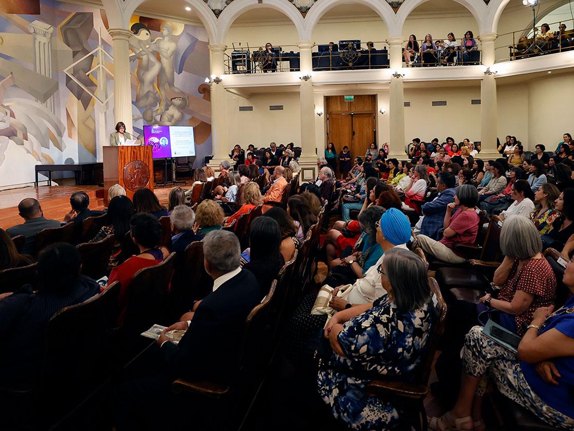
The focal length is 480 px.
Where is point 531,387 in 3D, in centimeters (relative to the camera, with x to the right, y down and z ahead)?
(100, 70, 189)

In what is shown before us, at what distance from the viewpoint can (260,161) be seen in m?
13.7

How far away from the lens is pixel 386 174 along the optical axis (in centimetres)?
1088

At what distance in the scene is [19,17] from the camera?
1283 centimetres

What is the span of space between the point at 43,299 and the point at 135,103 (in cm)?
1439

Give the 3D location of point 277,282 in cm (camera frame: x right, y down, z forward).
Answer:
(-4, 32, 227)

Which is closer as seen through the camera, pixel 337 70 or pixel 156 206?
pixel 156 206

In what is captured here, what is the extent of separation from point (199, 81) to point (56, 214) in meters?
9.08

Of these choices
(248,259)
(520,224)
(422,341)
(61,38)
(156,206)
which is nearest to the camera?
(422,341)

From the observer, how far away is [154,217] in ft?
9.93

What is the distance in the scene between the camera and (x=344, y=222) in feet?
18.0

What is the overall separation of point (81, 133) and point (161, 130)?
2263 mm

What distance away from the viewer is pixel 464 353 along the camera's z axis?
2.27 meters

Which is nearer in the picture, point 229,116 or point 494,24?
point 494,24

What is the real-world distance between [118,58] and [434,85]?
9.47m

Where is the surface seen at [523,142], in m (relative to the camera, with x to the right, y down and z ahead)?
(7.92, -2.43, 15.47)

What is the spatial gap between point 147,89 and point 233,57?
3157 millimetres

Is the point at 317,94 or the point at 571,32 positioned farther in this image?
the point at 317,94

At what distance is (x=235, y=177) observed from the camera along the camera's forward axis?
7.37m

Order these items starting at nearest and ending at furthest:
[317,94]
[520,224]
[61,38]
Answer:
[520,224]
[61,38]
[317,94]

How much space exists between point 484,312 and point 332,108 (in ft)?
49.0

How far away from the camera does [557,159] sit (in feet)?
29.6

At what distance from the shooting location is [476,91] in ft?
51.5
